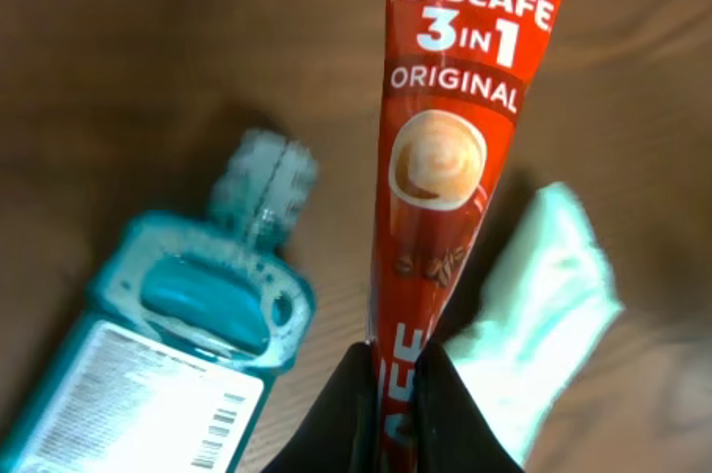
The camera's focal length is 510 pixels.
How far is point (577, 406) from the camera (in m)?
0.27
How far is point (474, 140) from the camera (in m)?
0.07
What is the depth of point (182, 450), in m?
0.18
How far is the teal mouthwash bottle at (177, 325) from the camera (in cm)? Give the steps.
Actual span ≈ 7.3 cm
Endpoints: (94, 280), (275, 378)
Span in pixels = sqrt((275 - 94)^2 + (378 - 280)^2) = 206 px
Distance = focal length * actual span / span in pixels = 510 * 7.3 / 206 = 18.1 cm
